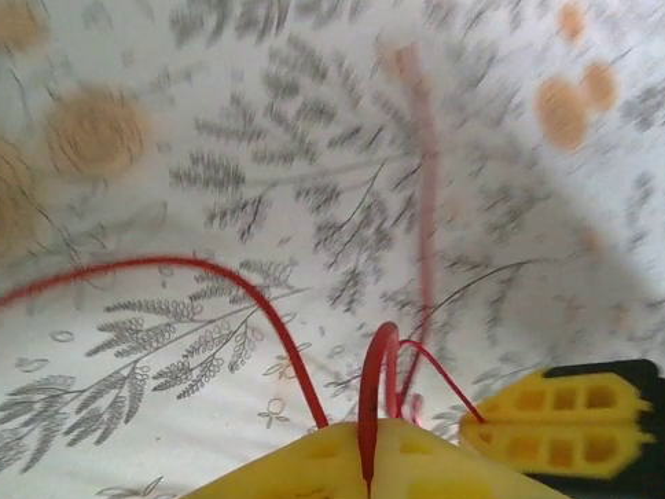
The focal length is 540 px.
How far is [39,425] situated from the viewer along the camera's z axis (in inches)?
6.03

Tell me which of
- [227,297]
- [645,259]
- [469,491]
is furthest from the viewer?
[645,259]

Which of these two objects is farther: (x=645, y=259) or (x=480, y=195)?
(x=645, y=259)

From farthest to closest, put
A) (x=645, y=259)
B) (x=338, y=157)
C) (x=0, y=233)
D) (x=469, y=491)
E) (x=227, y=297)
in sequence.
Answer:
(x=645, y=259), (x=338, y=157), (x=227, y=297), (x=0, y=233), (x=469, y=491)

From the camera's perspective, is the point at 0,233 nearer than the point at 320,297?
Yes

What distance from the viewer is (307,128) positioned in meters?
0.202

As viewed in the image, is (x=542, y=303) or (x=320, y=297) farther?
(x=542, y=303)

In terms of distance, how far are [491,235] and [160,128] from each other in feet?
0.483

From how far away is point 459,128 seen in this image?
0.238m

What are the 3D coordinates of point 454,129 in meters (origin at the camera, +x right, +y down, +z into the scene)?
(0.054, -0.053, 0.236)

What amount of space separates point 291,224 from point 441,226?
0.069 metres

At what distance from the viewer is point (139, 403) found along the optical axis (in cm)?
16.6

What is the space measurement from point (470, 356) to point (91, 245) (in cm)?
15.4

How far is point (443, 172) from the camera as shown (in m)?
0.231

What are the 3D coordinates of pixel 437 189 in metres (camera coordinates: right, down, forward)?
(0.045, -0.026, 0.228)

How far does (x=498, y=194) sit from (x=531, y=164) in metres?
0.029

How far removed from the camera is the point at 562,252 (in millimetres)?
263

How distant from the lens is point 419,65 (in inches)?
9.07

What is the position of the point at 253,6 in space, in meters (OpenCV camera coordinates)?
(-0.029, -0.088, 0.196)

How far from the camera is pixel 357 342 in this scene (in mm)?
203

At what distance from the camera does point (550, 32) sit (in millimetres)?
275

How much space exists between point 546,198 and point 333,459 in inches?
8.61

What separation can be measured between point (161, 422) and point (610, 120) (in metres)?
0.275
